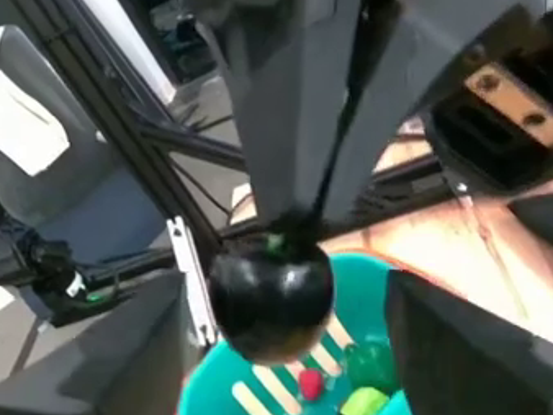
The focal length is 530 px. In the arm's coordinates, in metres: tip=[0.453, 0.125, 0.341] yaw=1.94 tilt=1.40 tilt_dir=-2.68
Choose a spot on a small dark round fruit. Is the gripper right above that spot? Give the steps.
Small dark round fruit: pixel (270, 283)
Going straight down, the gripper lands at: (293, 291)
Error right in the picture: about -0.002 m
Error up in the picture: about -0.007 m
Picture right, in the arm's axes = (cos(yaw), sin(yaw)) = (cos(1.94), sin(1.94)) = (-0.361, 0.933)
Picture up, in the arm's axes = (-sin(yaw), cos(yaw)) = (-0.933, -0.361)
Move = error right * picture right + error up * picture up = -0.002 * (-0.361, 0.933) + (-0.007) * (-0.933, -0.361) = (0.007, 0.001) m
New position = tip + move = (0.453, 0.125) + (0.007, 0.001) = (0.460, 0.126) m
Length of the move = sqrt(0.007^2 + 0.001^2) = 0.007 m
Lined up (within 0.02 m)? 0.007 < 0.02, so yes
